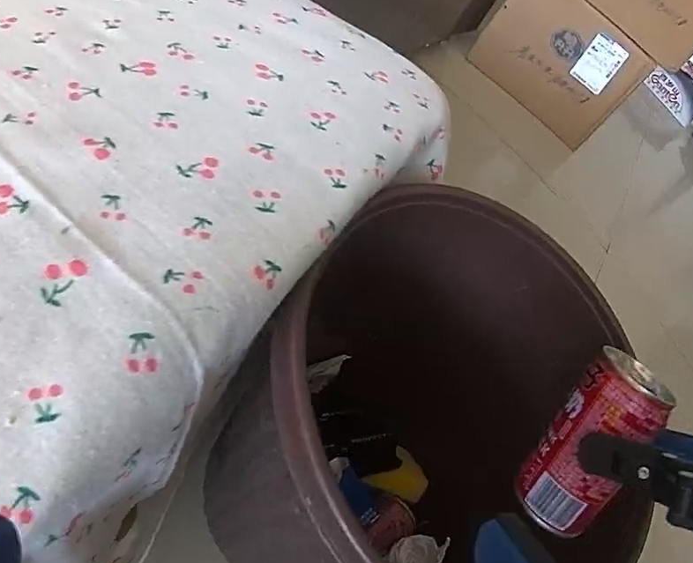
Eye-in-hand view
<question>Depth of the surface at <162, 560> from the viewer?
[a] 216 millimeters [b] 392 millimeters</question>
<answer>b</answer>
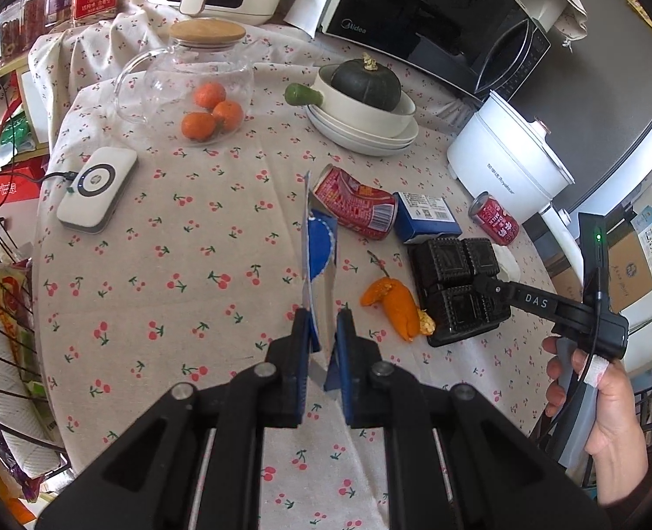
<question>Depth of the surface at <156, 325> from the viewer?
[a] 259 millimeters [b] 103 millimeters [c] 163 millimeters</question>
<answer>c</answer>
